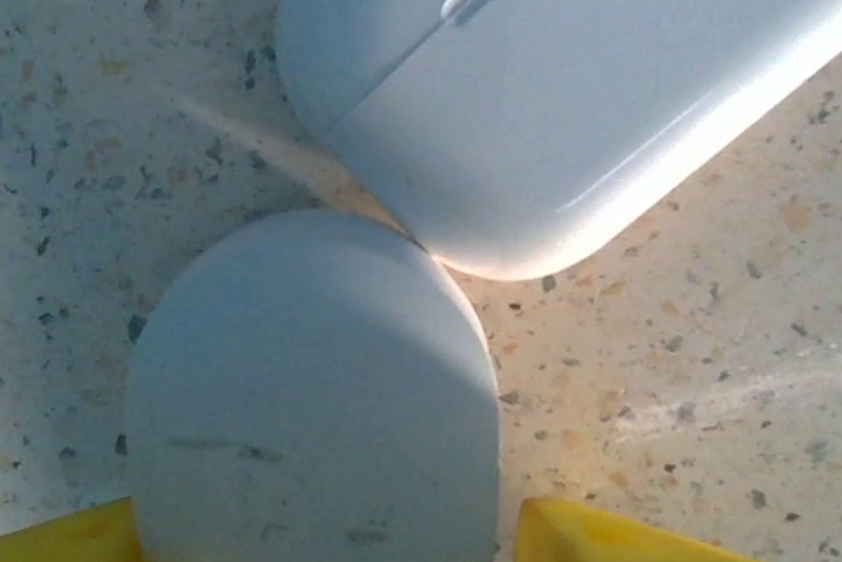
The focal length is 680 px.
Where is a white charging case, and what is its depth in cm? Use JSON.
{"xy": [522, 49], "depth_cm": 6.3}
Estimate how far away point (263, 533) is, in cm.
6.8
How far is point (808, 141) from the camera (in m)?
0.083
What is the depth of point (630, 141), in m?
0.066
